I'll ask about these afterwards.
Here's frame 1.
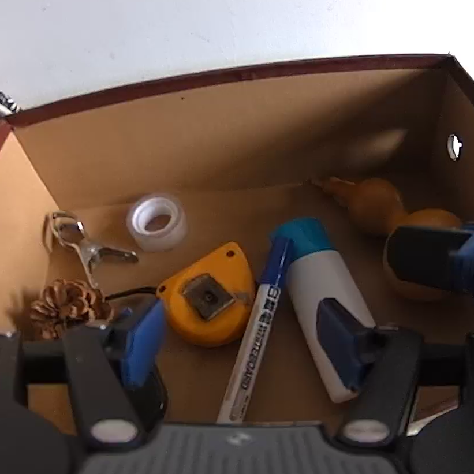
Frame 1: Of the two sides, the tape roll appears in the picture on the left.
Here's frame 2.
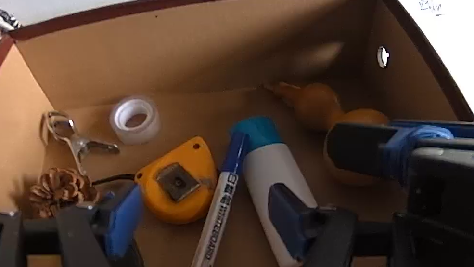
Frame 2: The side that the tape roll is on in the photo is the left.
